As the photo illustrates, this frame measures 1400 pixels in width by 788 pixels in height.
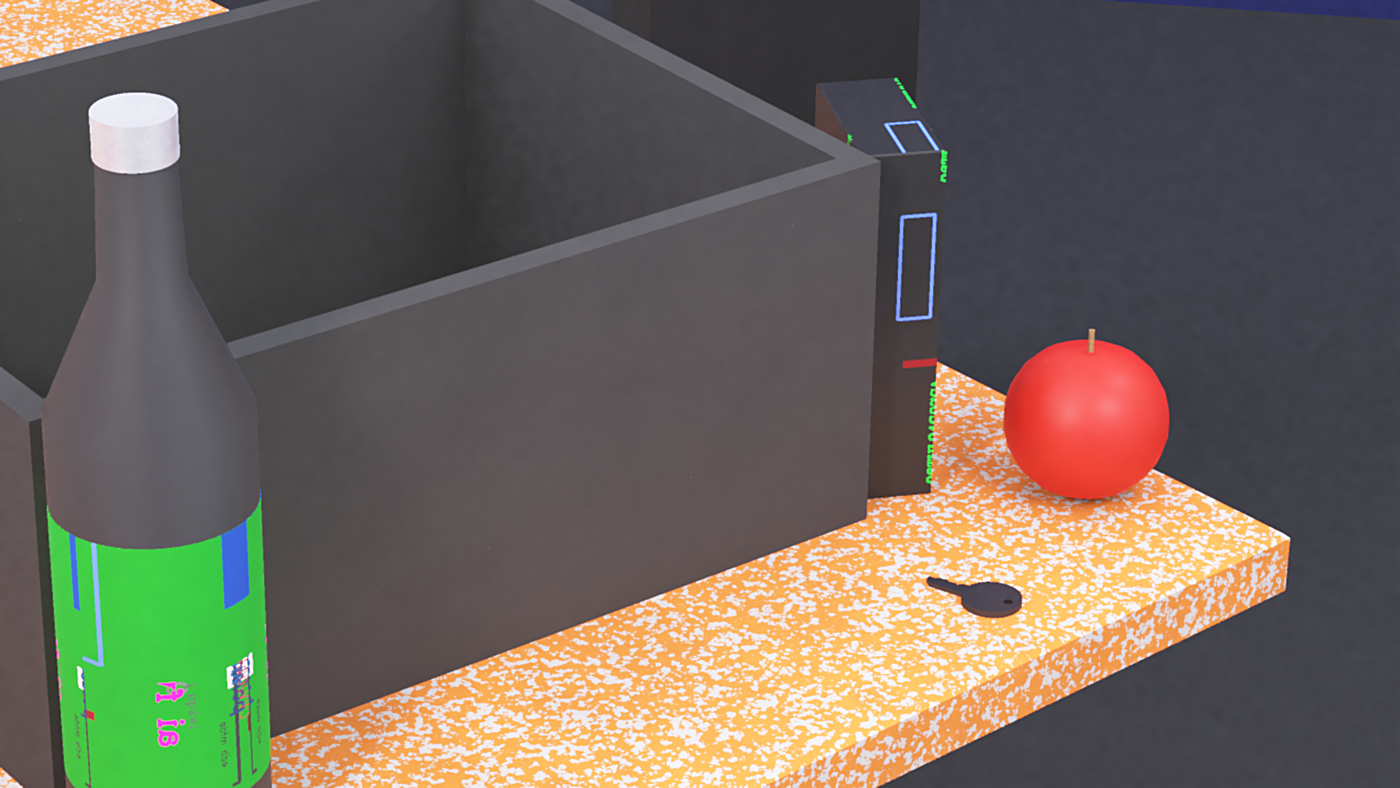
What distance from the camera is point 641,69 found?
5.766 ft

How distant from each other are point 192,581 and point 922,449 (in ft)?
1.44

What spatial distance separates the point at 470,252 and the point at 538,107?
111 millimetres

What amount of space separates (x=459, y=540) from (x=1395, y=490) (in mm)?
1888

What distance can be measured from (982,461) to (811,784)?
0.26 m

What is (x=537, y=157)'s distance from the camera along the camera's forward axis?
6.055ft

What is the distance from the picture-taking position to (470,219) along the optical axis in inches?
75.15

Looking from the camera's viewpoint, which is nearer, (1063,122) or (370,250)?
(370,250)

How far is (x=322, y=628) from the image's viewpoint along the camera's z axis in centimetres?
156.4

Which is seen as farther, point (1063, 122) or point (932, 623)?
point (1063, 122)

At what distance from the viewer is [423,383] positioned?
60.95 inches

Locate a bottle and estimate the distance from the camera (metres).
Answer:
(154,497), 1.388 metres

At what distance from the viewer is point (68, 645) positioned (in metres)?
1.43

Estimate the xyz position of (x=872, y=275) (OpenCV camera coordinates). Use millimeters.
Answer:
(73, -50, 1680)

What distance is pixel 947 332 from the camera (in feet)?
11.83

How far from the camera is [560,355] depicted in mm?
1587

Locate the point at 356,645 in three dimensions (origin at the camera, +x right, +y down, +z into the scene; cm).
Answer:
(-13.6, 10.0, 157.8)

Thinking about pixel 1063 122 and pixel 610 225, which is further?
pixel 1063 122
